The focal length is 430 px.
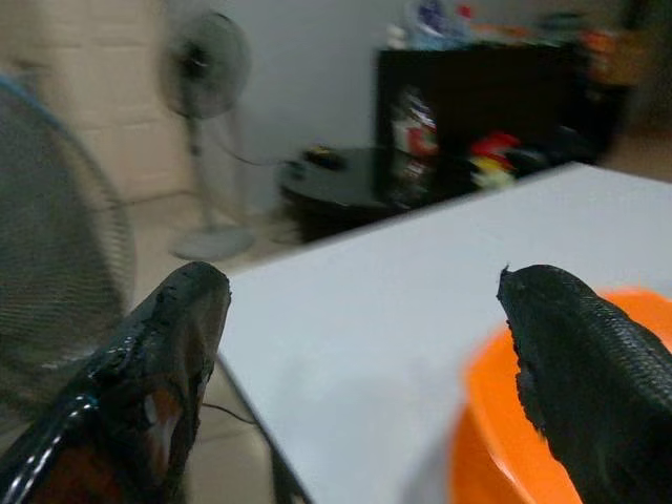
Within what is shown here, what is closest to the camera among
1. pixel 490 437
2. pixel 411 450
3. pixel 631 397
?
pixel 631 397

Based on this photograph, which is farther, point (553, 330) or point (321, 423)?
point (321, 423)

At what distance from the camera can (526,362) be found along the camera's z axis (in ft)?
0.28

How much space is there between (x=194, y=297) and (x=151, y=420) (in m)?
0.03

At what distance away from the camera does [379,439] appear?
0.845 ft

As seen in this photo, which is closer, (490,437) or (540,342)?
(540,342)

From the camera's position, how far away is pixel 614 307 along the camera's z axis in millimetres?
71

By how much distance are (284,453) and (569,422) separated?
0.21 m

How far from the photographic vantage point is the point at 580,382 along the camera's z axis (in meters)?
0.07

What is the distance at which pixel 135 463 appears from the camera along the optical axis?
61 millimetres

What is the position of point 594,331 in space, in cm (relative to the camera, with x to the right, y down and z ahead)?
(4.1, 1.3, 6.7)

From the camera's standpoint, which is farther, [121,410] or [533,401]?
[533,401]

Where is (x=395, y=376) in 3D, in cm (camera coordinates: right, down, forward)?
(4.2, 9.1, 30.2)

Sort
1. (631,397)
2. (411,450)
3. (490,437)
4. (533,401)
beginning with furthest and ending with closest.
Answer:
(411,450) > (490,437) > (533,401) > (631,397)

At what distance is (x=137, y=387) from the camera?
0.199 ft

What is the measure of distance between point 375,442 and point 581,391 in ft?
0.69

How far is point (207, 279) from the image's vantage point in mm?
91

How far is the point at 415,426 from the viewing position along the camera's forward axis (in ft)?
0.86

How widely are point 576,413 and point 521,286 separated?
0.084 feet

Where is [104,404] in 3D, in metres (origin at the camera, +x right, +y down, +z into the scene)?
(-0.032, 0.022, 0.059)

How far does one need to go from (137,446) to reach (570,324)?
70 mm

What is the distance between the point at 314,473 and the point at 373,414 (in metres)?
0.05

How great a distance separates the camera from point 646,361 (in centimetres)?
6.1
